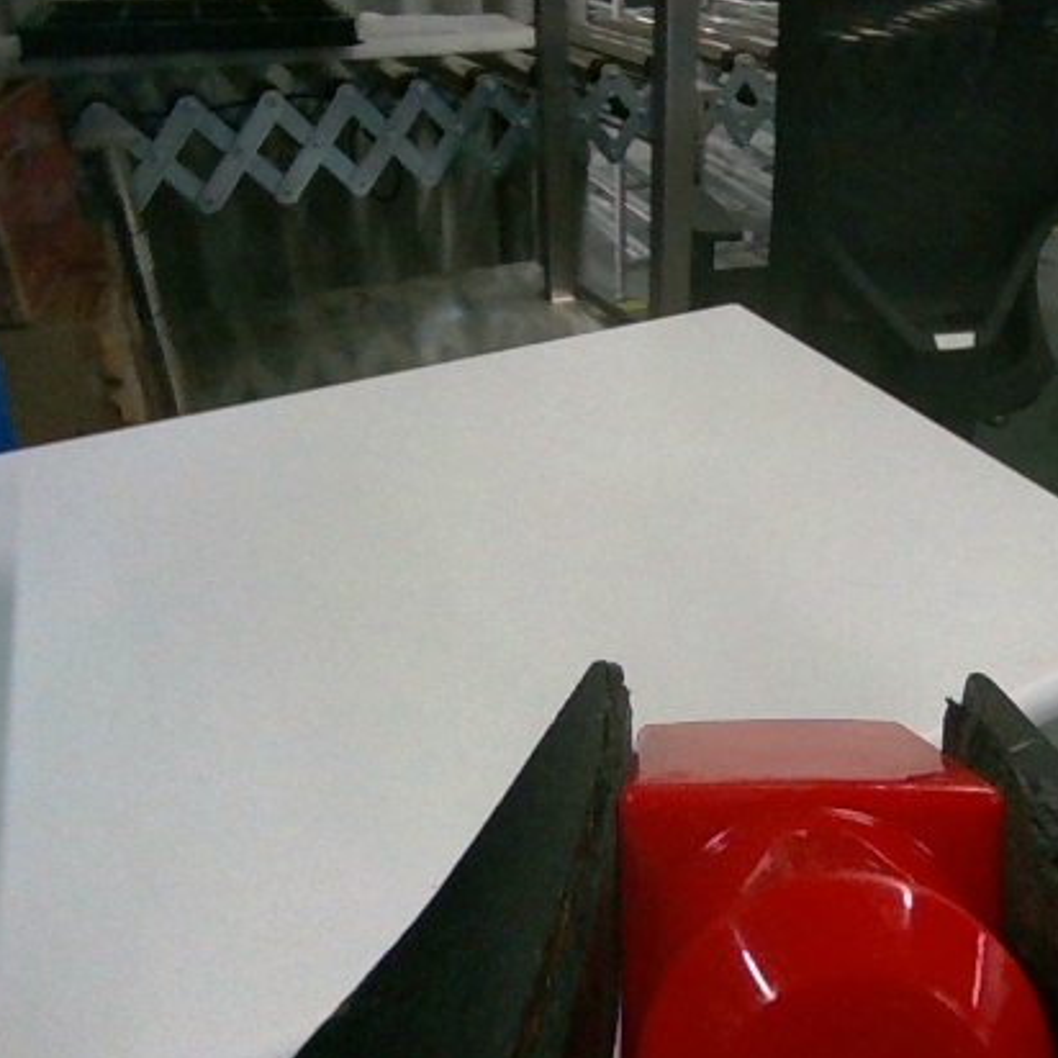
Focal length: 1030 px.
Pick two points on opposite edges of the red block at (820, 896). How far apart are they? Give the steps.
True size ~ 3.1 cm
Edges: (622, 896), (1002, 896)
Apparent size = 1002 - 622 = 380 px
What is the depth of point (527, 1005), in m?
0.064
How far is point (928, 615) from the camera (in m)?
0.540
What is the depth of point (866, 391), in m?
0.769
